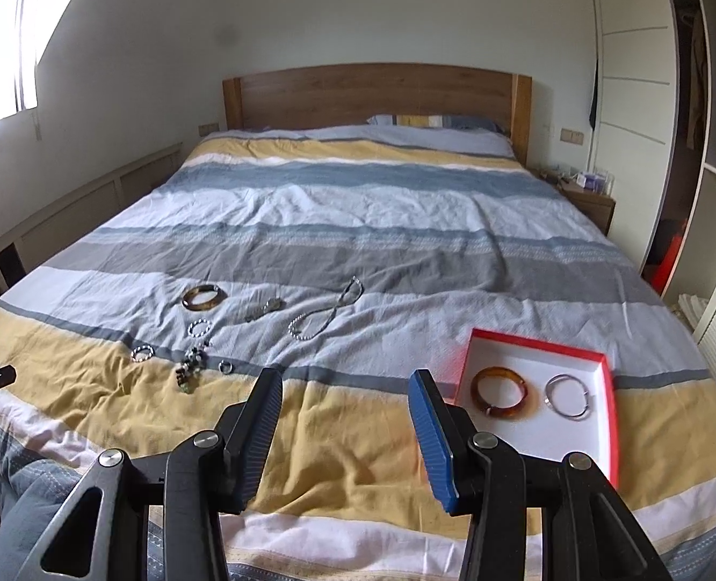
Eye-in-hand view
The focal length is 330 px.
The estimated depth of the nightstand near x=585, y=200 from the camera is 143.9 centimeters.
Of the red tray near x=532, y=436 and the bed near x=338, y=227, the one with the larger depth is the bed.
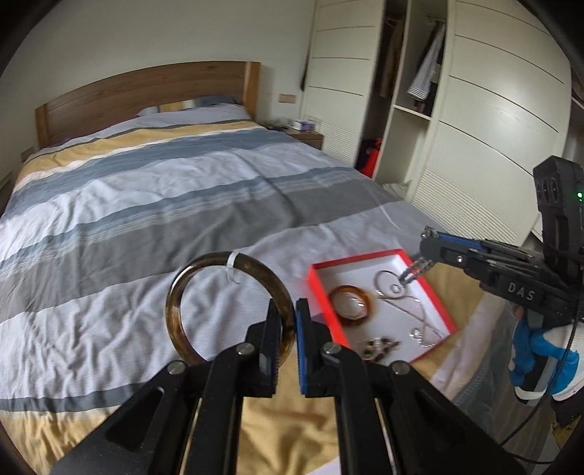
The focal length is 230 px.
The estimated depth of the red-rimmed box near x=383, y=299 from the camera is 36.5 centimeters.
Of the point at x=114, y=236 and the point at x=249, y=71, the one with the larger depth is the point at x=249, y=71.
